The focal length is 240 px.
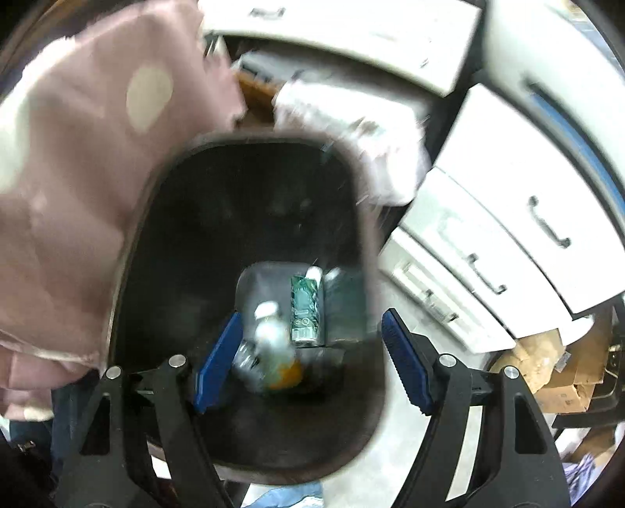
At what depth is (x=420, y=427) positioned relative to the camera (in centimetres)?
51.8

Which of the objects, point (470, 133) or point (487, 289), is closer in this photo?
point (470, 133)

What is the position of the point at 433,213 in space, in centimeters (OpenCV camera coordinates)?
(23.0, -7.6, 41.6)

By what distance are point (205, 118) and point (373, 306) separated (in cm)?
25.8

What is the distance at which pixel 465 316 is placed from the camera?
49.2cm

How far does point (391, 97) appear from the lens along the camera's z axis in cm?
37.3

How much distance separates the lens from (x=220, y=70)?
24.9 centimetres

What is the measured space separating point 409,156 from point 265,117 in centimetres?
48.5

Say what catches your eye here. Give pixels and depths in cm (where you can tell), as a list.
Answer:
- clear bottle (273, 344)
- green milk carton (307, 310): 39.4 cm

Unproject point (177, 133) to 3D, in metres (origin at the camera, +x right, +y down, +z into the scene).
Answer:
(-0.147, -0.129, 0.206)

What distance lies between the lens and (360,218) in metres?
0.18

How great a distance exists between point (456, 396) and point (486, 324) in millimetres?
545

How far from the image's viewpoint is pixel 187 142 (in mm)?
219

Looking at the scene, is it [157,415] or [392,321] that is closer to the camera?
[157,415]

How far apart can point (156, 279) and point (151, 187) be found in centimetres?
8.9

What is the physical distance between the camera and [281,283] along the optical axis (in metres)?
0.44

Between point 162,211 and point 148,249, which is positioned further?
point 162,211

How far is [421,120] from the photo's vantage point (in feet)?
1.13
